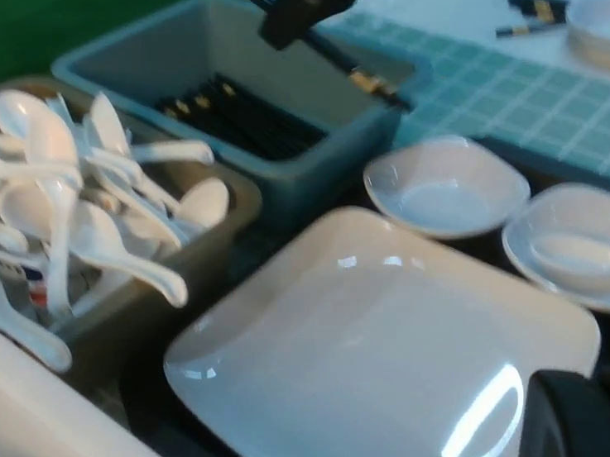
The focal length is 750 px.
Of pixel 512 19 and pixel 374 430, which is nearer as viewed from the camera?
pixel 374 430

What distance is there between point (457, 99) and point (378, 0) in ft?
0.931

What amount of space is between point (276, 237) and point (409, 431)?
21.4 centimetres

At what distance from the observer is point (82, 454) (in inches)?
12.32

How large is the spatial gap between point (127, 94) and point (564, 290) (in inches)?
18.14

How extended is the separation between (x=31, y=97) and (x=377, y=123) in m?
0.292

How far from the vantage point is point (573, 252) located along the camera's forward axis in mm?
592

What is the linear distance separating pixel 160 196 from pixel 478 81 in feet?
1.428

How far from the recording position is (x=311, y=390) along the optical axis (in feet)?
1.641

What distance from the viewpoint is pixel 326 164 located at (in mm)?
598

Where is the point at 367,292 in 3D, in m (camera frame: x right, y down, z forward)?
(0.047, 0.049, 0.572)

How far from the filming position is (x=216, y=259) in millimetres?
530

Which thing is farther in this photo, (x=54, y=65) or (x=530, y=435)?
(x=54, y=65)

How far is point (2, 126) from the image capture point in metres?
0.608

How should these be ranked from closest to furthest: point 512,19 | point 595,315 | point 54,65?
point 595,315
point 54,65
point 512,19

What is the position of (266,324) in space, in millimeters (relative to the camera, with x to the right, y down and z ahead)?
(-28, 70, 545)

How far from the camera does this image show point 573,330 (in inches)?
20.42

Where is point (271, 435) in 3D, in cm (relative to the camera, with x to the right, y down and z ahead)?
(-2.1, 13.1, 47.1)

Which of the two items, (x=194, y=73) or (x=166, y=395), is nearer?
(x=166, y=395)

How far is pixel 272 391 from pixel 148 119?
0.851 feet

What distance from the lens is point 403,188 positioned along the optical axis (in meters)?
0.660

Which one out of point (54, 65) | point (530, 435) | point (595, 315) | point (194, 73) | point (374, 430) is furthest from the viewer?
point (194, 73)

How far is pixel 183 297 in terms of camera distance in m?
0.439
